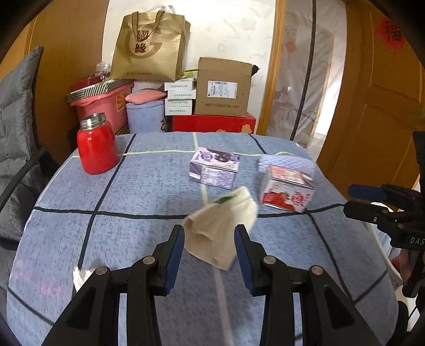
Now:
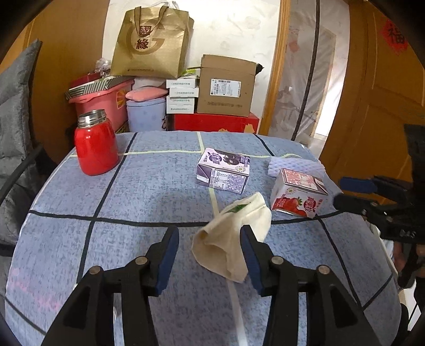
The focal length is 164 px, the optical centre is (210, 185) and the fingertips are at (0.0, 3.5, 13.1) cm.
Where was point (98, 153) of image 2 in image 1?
[99, 154]
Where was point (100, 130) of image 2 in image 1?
[101, 132]
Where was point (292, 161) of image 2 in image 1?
[282, 158]
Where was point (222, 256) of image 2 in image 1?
[208, 245]
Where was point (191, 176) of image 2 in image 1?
[185, 174]
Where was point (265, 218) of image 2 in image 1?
[251, 211]
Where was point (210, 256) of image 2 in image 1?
[197, 244]
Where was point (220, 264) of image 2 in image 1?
[206, 251]
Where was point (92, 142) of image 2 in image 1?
[93, 143]
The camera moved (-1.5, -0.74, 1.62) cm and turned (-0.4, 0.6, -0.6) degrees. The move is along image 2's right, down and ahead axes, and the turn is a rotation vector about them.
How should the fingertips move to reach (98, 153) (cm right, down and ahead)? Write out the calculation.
Match in image 1: (99, 154)
Lens distortion: too large to triangulate
Estimated depth ≈ 21.9 cm
Right of the camera ≈ -18.4 cm
Down from the camera ≈ -5.3 cm
Offset = (right, down, depth) - fingertips = (-18.4, -5.3, 21.9) - (0.0, 3.5, 13.1) = (-18.4, -8.8, 8.8) cm
Between the fingers? no
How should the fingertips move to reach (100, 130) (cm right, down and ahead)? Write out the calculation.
Match in image 1: (101, 132)
Lens distortion: too large to triangulate
Estimated depth ≈ 21.1 cm
Right of the camera ≈ -17.9 cm
Down from the camera ≈ -9.1 cm
Offset = (right, down, depth) - fingertips = (-17.9, -9.1, 21.1) - (0.0, 3.5, 13.1) = (-17.9, -12.6, 8.0) cm
Between the fingers? no
